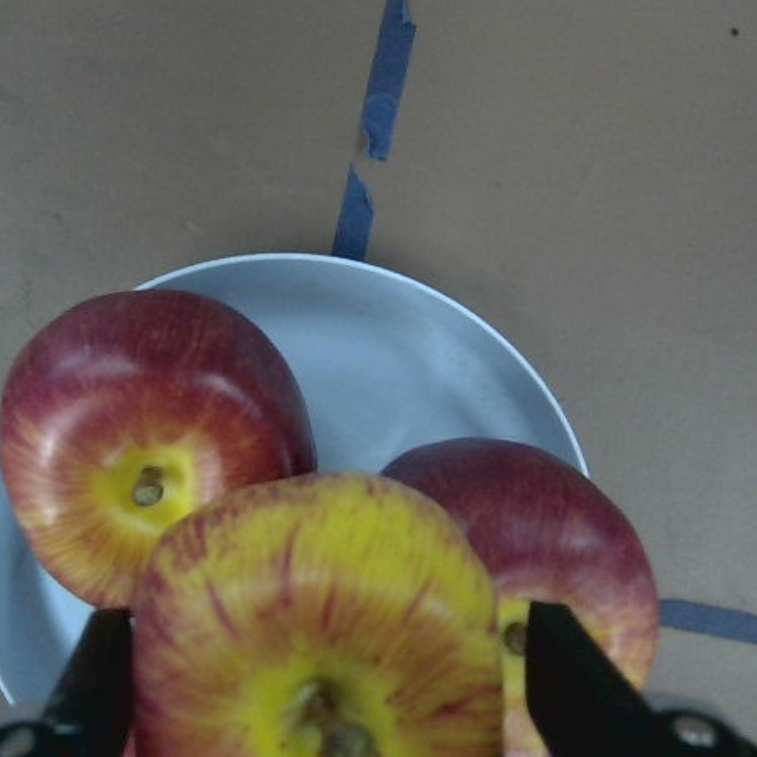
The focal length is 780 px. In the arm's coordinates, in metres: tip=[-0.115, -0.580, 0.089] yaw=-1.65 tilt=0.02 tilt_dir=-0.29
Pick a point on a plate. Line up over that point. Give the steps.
Plate: at (400, 346)
Spot straight below the gripper: (326, 635)
Error right in the picture ~ 0.028 m
Error up in the picture ~ 0.052 m
Picture right, in the arm's axes = (cos(yaw), sin(yaw)) = (cos(-1.65), sin(-1.65)) = (-0.079, -0.997)
Picture up, in the arm's axes = (-sin(yaw), cos(yaw)) = (0.997, -0.079)
Move = error right * picture right + error up * picture up = 0.028 * (-0.079, -0.997) + 0.052 * (0.997, -0.079) = (0.050, -0.032) m
New position = tip + move = (-0.115, -0.580) + (0.050, -0.032) = (-0.065, -0.612) m
Distance to move = sqrt(0.050**2 + (-0.032)**2) = 0.059 m
Lined up before moving (within 0.02 m)? 0.059 >= 0.02, so no
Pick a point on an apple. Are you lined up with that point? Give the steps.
Apple: at (316, 600)
Spot straight below the gripper: (326, 635)
Error right in the picture ~ -0.004 m
Error up in the picture ~ 0.024 m
Picture right, in the arm's axes = (cos(yaw), sin(yaw)) = (cos(-1.65), sin(-1.65)) = (-0.079, -0.997)
Picture up, in the arm's axes = (-sin(yaw), cos(yaw)) = (0.997, -0.079)
Move = error right * picture right + error up * picture up = -0.004 * (-0.079, -0.997) + 0.024 * (0.997, -0.079) = (0.024, 0.002) m
New position = tip + move = (-0.115, -0.580) + (0.024, 0.002) = (-0.091, -0.578) m
Distance to move = sqrt(0.024**2 + 0.002**2) = 0.024 m
Lined up (within 0.02 m)? 0.024 >= 0.02, so no
